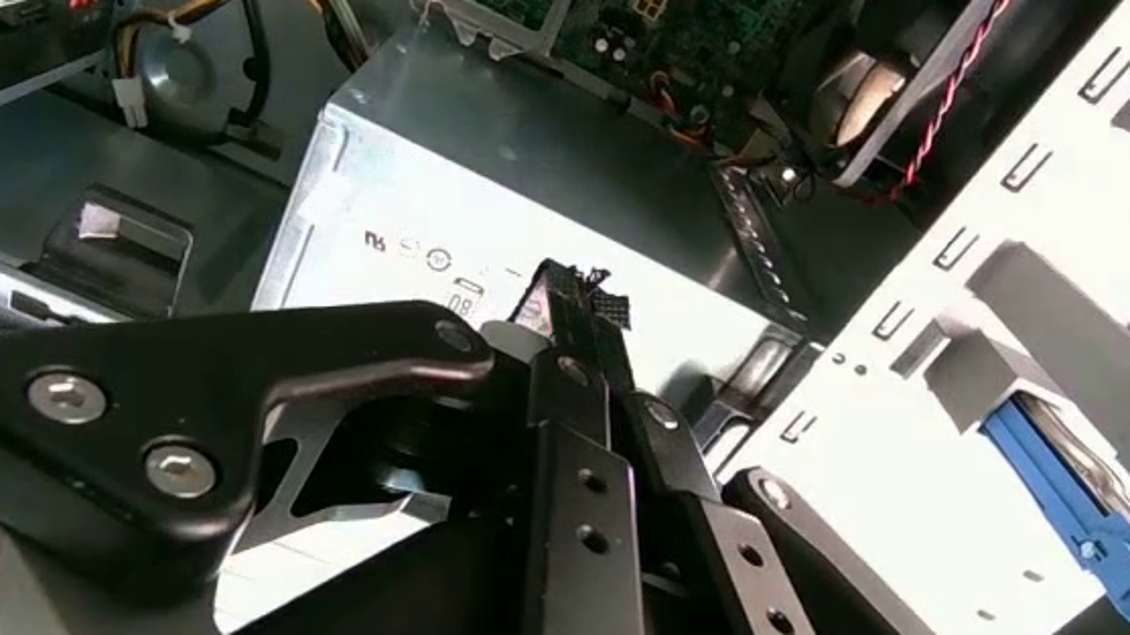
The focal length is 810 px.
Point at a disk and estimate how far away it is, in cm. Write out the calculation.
Position in the image: (1094, 534)
Opposite edges: (1062, 541), (1120, 494)
Apparent span = √((1120 - 1062)² + (541 - 494)²) = 75 px
Actual span ≈ 2.9 cm
Distance = focal length · actual span / apparent span = 810 · 2.9 / 75 = 31.3 cm
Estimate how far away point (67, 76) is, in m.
0.299
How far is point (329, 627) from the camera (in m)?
0.069
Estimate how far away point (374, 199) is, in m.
0.202
